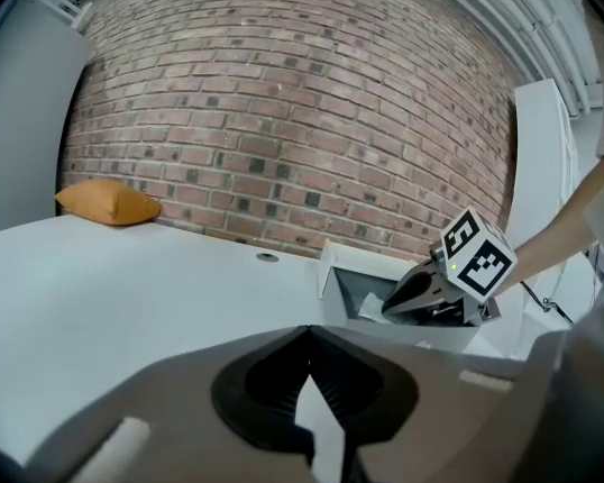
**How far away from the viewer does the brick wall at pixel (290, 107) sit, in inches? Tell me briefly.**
It's roughly 16.4 in from the lens.

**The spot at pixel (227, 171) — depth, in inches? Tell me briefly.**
I'd say 17.8 in.

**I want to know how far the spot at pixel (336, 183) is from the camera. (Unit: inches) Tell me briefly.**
19.0 in.

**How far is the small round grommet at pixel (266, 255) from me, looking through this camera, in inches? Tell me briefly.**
Approximately 17.6 in.

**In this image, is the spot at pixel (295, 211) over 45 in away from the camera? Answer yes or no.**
no

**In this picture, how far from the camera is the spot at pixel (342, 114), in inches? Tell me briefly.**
Around 16.8 in.

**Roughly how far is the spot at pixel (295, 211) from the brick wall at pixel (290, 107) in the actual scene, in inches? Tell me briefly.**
I get 12.1 in.

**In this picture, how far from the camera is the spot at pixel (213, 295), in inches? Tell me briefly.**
Looks like 9.4 in.

